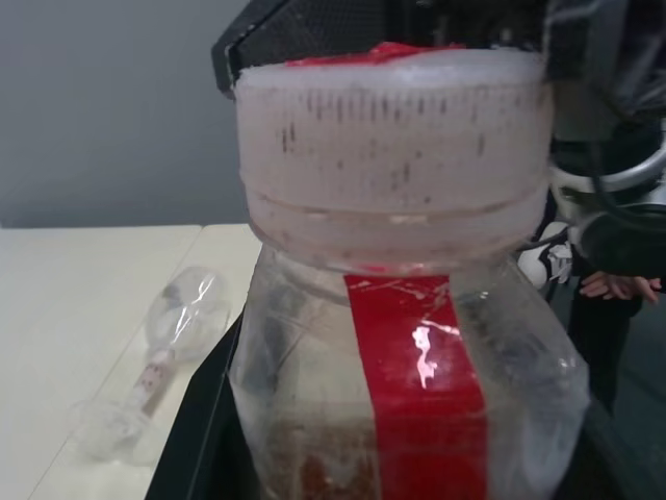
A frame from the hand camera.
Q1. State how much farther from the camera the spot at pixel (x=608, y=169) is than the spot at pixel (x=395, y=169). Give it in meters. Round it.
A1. 0.17

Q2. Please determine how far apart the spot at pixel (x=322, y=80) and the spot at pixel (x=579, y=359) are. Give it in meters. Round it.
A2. 0.06

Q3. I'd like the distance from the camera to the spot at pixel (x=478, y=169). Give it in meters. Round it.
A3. 0.06

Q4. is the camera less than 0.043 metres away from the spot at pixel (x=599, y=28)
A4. Nope

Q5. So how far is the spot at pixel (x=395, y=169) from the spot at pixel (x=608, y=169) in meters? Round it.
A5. 0.23

